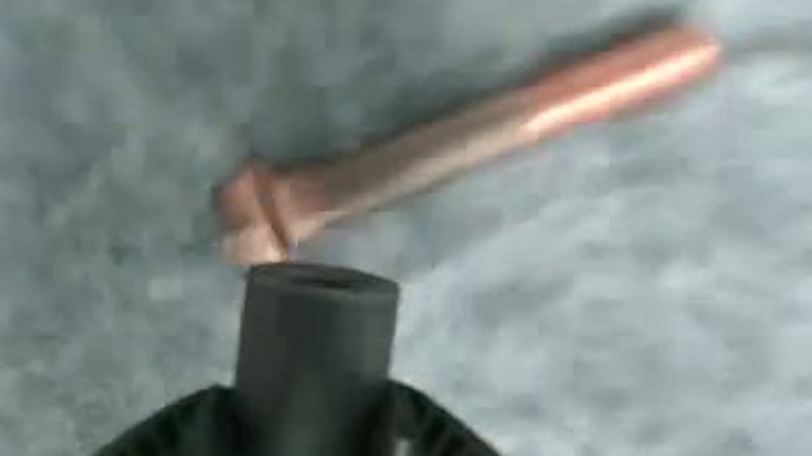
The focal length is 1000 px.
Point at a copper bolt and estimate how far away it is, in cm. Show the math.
Position in the image: (470, 141)
Edge pixels: (221, 227), (719, 52)
Size in pixels = √((719 − 221)² + (227 − 52)²) = 528 px
True size ≈ 7.5 cm
Distance = focal length × true size / size in pixels = 1000 × 7.5 / 528 = 14.2 cm
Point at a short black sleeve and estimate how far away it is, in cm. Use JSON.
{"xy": [314, 354], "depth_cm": 11.8}
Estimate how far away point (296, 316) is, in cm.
11.8
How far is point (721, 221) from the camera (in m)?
0.15
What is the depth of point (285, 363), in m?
0.12
